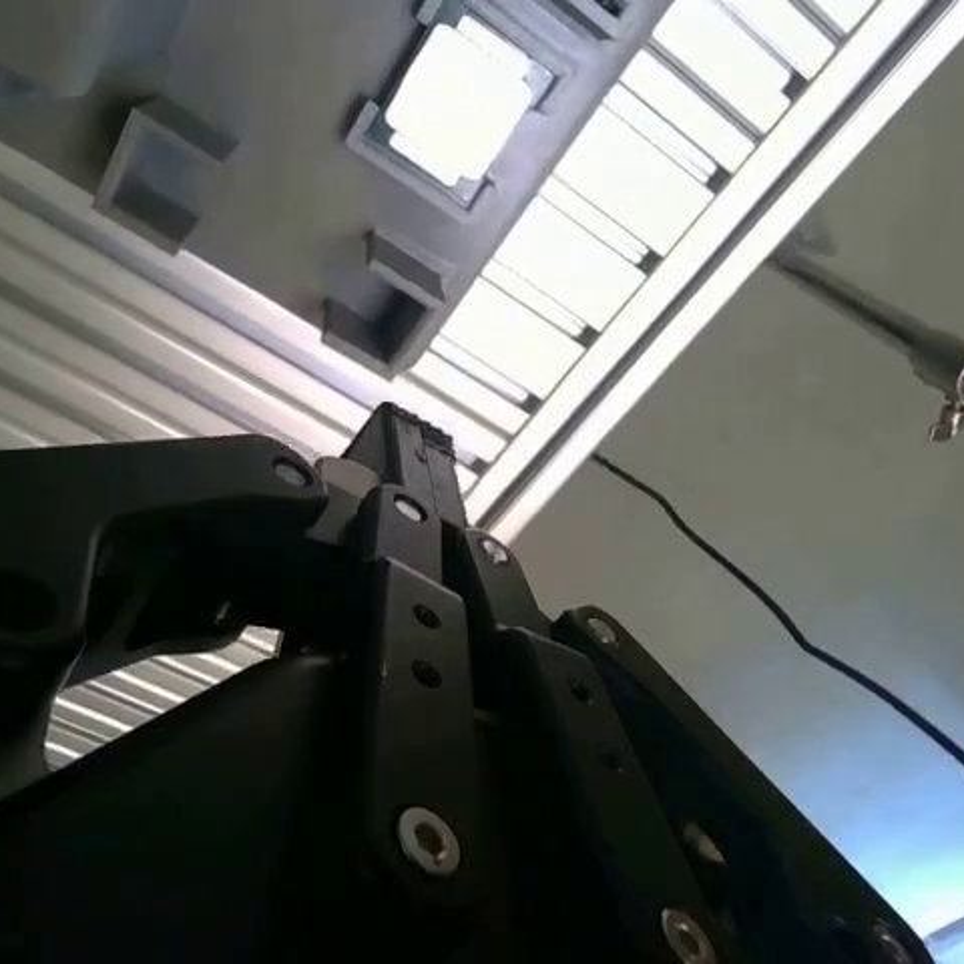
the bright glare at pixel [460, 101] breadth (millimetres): 42
